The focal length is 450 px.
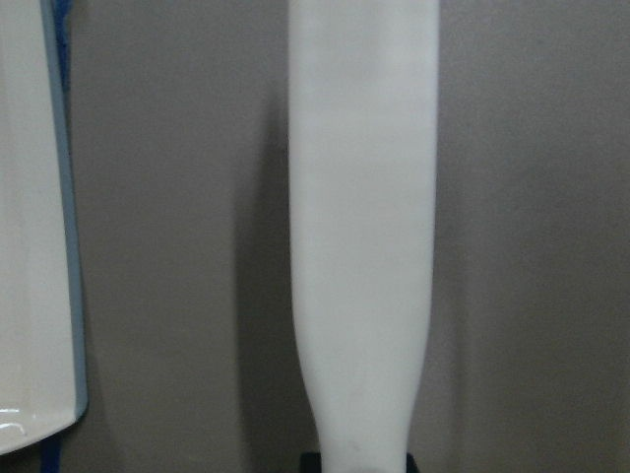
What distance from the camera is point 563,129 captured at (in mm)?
221

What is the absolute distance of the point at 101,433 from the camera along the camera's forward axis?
22.5 cm

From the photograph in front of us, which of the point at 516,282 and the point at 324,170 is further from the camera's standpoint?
the point at 516,282

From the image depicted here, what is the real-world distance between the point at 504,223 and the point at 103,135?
0.659 feet

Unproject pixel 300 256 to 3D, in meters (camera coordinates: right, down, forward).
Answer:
(-0.004, 0.006, 0.119)

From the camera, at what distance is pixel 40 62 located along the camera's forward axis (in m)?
0.22

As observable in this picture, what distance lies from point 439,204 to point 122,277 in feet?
0.53

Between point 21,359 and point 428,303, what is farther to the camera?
point 21,359

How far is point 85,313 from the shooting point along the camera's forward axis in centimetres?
22.5

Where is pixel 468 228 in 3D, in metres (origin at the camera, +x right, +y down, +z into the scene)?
(0.074, -0.003, 0.222)

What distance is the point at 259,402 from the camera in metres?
0.22

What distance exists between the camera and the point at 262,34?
0.22m

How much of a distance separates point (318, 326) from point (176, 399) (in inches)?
5.48

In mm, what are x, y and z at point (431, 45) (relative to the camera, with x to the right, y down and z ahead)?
(30, -48, 117)

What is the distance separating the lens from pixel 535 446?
0.22 meters

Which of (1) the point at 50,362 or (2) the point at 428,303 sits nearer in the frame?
(2) the point at 428,303

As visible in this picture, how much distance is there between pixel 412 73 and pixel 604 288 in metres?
0.17

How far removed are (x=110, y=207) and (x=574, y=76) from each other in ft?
0.77

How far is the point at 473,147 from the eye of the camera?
222mm

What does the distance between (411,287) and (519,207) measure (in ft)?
0.43

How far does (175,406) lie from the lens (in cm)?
22.5
